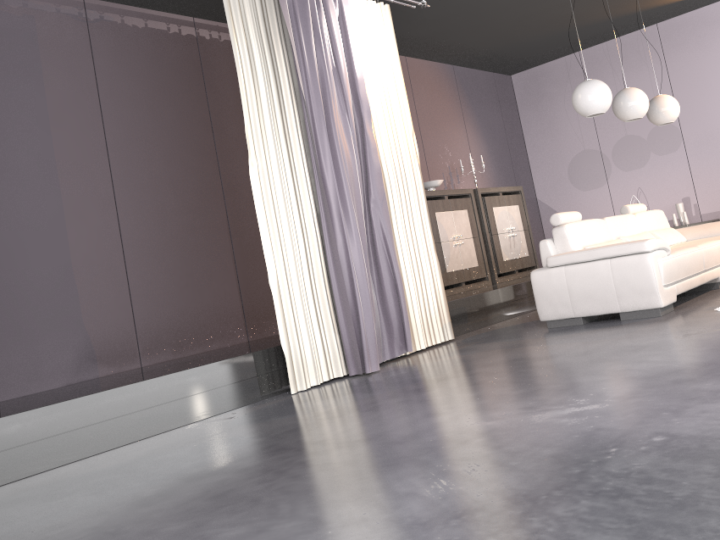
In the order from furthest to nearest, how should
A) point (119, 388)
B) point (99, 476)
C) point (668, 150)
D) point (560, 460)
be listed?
point (668, 150), point (119, 388), point (99, 476), point (560, 460)

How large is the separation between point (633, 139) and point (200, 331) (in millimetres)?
6232

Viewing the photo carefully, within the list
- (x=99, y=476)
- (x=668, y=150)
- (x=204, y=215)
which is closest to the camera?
(x=99, y=476)

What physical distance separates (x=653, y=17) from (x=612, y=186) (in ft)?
6.88

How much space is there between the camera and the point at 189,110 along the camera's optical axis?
588 cm

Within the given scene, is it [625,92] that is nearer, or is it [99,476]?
[99,476]

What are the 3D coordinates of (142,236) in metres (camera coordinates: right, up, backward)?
(-1.57, 0.25, -5.40)

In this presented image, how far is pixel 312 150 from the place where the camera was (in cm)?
501

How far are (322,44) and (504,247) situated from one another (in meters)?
4.08

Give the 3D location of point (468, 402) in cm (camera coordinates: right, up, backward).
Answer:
(48, -59, -342)

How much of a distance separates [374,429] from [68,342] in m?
2.57

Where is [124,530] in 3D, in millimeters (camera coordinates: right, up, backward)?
(-729, -800, -2368)

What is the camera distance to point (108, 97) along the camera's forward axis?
533 centimetres

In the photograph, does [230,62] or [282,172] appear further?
[230,62]

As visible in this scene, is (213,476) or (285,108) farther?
(285,108)

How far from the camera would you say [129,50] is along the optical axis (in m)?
5.52

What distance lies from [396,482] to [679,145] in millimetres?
7903

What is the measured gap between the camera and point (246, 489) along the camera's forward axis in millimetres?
2592

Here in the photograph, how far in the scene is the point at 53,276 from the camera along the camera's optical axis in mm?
4846

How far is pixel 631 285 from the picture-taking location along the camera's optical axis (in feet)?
17.3

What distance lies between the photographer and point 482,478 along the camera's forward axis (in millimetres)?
2221

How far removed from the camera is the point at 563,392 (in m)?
3.24

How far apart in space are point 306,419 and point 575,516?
2.11 m
